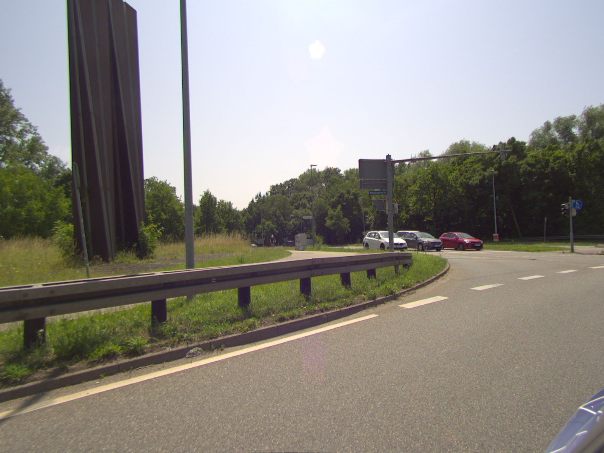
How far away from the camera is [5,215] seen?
4153 cm

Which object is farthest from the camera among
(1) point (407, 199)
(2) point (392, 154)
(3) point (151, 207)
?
(3) point (151, 207)

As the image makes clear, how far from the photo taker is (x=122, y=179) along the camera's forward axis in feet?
56.3

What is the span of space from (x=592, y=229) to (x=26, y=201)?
2604 inches

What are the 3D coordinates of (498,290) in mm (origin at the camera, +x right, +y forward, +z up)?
(4355, 8485, -1367)

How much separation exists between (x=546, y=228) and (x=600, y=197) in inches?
252

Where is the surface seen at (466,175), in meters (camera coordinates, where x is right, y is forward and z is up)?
(21.96, 50.92, 6.56)

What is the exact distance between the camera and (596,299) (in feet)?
24.8

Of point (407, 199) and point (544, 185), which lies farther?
point (407, 199)

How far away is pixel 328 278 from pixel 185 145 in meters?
4.04

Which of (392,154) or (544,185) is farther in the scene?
(544,185)

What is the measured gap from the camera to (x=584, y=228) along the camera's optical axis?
144 ft

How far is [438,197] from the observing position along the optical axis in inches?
2004

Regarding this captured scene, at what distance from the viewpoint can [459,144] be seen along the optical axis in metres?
69.0

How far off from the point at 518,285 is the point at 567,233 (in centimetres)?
4456

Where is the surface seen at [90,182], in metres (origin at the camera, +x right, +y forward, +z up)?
(-8.78, 15.28, 1.74)

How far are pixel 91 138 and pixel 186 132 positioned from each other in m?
11.1

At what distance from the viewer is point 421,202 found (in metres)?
52.1

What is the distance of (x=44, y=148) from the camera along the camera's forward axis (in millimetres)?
60706

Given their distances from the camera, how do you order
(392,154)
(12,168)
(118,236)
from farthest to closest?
(12,168) → (392,154) → (118,236)

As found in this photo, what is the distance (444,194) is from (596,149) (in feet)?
56.6

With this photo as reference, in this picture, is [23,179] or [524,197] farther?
[524,197]

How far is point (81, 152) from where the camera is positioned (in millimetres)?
15238
